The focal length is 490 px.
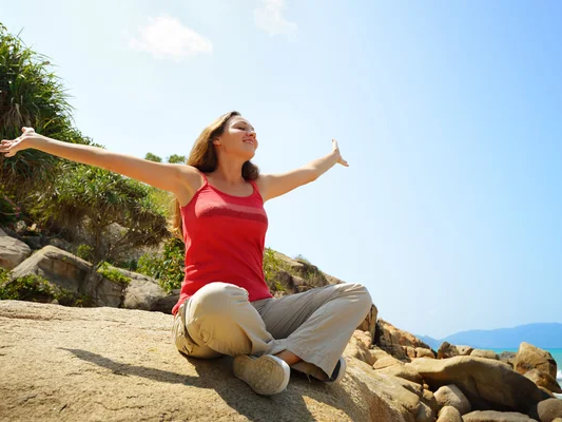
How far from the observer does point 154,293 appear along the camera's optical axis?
11.9 meters

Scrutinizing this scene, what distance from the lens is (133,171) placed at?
3160mm

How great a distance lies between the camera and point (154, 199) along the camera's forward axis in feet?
50.2

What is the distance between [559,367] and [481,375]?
30555 mm

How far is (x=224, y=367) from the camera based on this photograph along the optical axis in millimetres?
3015

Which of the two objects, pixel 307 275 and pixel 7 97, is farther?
pixel 307 275

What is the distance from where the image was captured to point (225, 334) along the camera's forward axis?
104 inches

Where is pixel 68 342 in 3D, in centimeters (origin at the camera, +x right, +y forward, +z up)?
(-142, 327, -87)

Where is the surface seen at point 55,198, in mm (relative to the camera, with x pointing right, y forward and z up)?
(-6121, 13310, 329)

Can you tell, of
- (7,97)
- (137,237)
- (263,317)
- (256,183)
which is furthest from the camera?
(137,237)

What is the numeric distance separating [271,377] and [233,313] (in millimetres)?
408

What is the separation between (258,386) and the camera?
270 centimetres

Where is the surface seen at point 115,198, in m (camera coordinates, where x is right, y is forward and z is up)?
(-4.54, 13.43, 0.33)

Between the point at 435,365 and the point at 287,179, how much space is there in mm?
6671

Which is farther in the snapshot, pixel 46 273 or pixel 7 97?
pixel 46 273

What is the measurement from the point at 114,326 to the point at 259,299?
1573 millimetres

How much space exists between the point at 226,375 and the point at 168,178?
1.33 meters

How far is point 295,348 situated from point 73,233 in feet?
53.4

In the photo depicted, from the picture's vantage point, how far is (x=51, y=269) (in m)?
11.5

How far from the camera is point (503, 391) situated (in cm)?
877

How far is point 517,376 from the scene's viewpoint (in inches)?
355

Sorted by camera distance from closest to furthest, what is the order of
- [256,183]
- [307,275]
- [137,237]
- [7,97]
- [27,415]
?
[27,415] < [256,183] < [7,97] < [137,237] < [307,275]

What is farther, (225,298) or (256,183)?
(256,183)
